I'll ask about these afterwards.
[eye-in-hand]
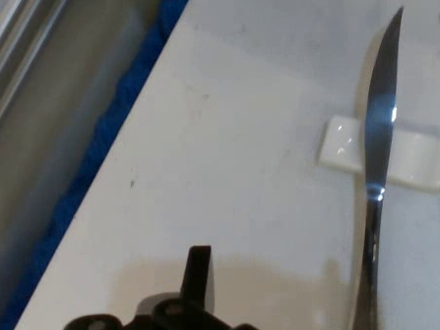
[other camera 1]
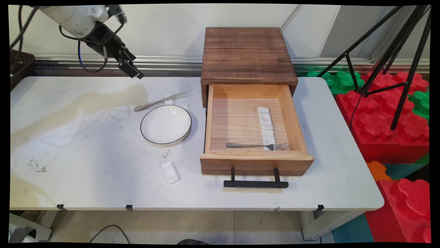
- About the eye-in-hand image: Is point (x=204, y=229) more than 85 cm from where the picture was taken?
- nope
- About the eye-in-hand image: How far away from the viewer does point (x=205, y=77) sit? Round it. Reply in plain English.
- The distance from the camera to point (x=205, y=77) is 41 cm.
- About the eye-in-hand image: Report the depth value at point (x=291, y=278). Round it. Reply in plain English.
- Point (x=291, y=278) lies at roughly 37 cm from the camera.
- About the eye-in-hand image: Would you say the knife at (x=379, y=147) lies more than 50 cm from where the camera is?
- nope
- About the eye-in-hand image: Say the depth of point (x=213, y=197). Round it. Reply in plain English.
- Point (x=213, y=197) sits 39 cm from the camera.
